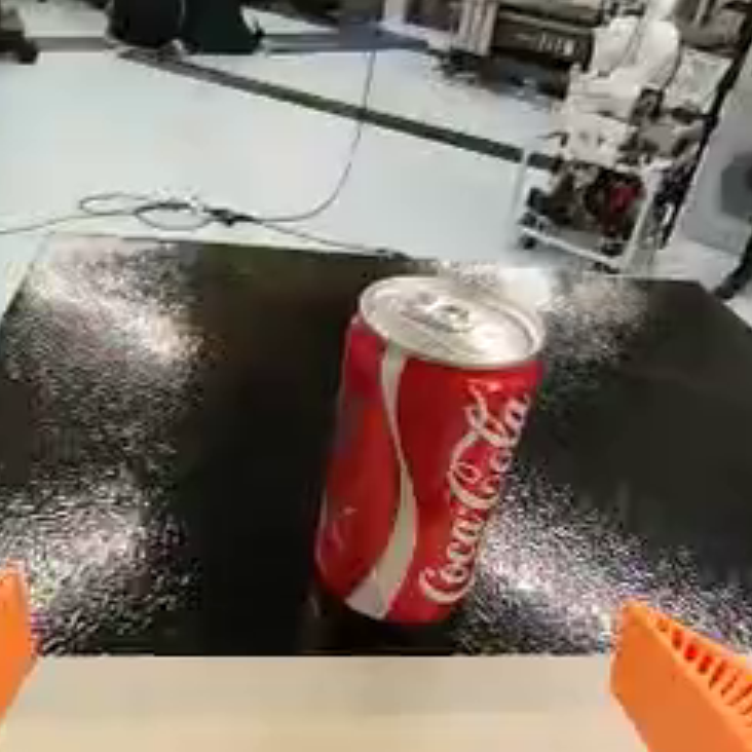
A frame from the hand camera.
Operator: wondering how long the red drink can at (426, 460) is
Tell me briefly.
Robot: around 112 mm
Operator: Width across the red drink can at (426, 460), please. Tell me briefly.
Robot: 50 mm or so.
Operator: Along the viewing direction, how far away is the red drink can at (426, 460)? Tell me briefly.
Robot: I'd say 211 mm.
